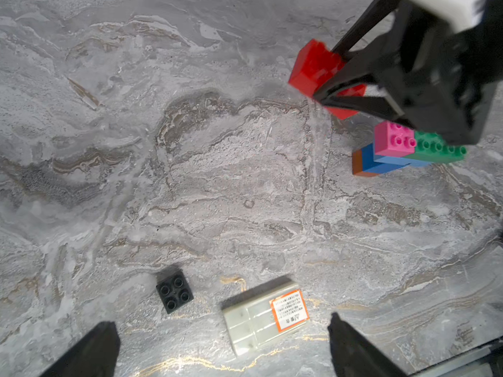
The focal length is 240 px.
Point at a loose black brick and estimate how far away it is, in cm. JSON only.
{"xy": [175, 290], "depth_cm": 26.4}
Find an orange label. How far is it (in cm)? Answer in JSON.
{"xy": [291, 310], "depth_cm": 28.3}
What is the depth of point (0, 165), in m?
0.27
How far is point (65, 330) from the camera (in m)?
0.26
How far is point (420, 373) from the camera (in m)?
0.32
